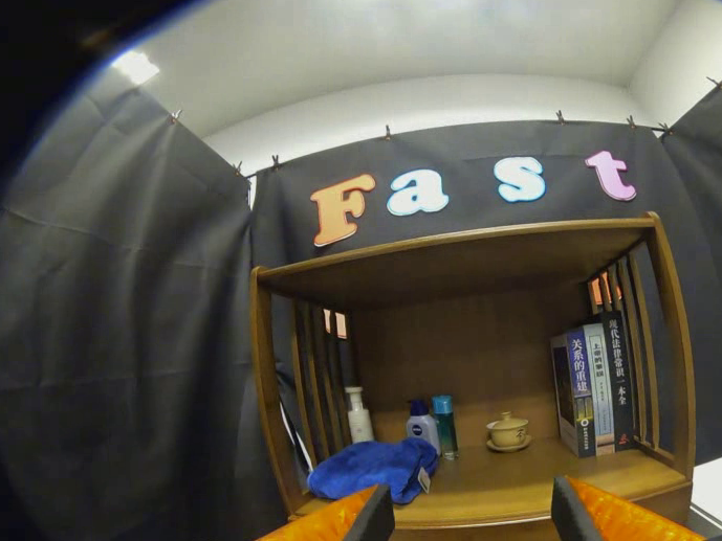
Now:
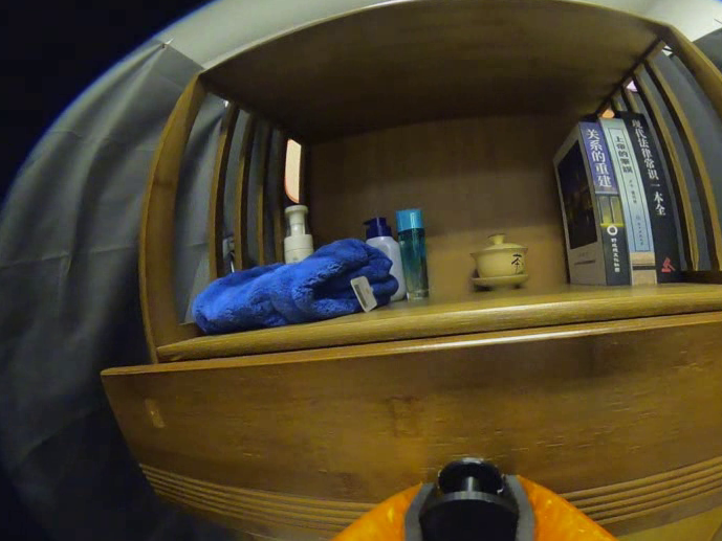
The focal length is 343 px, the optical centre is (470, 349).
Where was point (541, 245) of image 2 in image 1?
[538, 411]
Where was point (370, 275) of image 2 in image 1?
[425, 464]
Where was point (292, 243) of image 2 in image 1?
[355, 417]
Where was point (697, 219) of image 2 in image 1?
[645, 411]
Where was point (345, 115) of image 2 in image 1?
[382, 299]
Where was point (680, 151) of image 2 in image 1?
[641, 357]
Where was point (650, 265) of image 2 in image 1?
[610, 441]
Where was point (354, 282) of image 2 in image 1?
[419, 474]
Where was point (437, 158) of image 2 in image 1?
[458, 337]
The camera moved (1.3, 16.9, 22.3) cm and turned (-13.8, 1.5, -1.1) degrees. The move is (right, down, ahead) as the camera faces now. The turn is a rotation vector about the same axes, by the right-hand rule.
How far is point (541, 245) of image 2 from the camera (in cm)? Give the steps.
Same point in image 1: (538, 411)
Lens distortion: too large to triangulate
Depth by eye ~ 54.5 cm
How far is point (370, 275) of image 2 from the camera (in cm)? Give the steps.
Same point in image 1: (425, 464)
Lens distortion: too large to triangulate
Depth by eye ~ 34.5 cm
